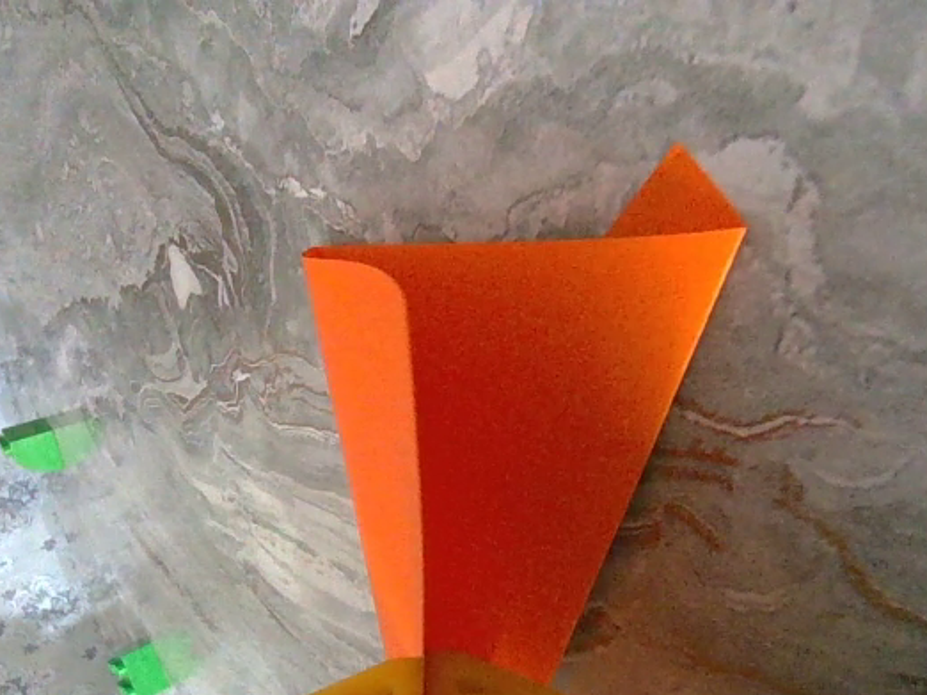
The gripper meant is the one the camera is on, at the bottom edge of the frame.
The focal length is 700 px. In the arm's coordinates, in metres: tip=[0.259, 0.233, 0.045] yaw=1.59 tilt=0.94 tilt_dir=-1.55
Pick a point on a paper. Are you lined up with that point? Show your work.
Paper: pixel (530, 445)
Spot straight below the gripper: (508, 640)
Gap right in the image ≈ 0.003 m
Gap up in the image ≈ 0.033 m
Image right, in the arm's axes = (cos(yaw), sin(yaw)) = (cos(1.59), sin(1.59)) = (-0.019, 1.000)
Image up, in the arm's axes = (-sin(yaw), cos(yaw)) = (-1.000, -0.019)
Move = gap right × image right + gap up × image up = 0.003 × (-0.019, 1.000) + 0.033 × (-1.000, -0.019) = (-0.033, 0.002) m
New position = tip + move = (0.259, 0.233) + (-0.033, 0.002) = (0.226, 0.235) m
Distance to move = √((-0.033)² + 0.002²) = 0.033 m
Lined up (within 0.02 m)? 0.033 ≥ 0.02, so no
